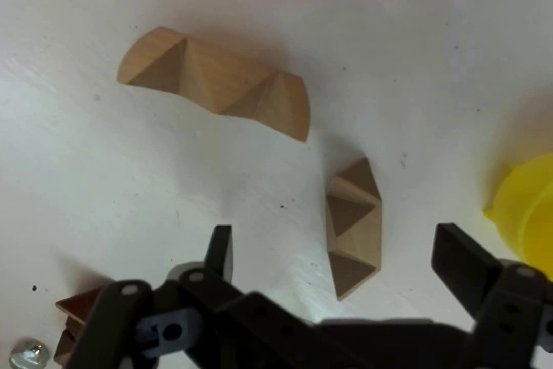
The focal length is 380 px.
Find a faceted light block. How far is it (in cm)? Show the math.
Position in the image: (359, 230)
Edges: (353, 165), (355, 289)
Apparent size = sqrt((355 - 353)**2 + (289 - 165)**2) = 124 px
Real size ~ 5.6 cm
Depth = focal length * real size / apparent size = 380 * 5.6 / 124 = 17.2 cm
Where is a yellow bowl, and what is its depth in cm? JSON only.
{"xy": [546, 214], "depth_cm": 18.4}
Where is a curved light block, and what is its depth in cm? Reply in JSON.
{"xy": [220, 77], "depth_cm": 13.5}
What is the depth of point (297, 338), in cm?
8.2
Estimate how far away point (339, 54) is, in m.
0.156
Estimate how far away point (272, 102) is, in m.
0.142
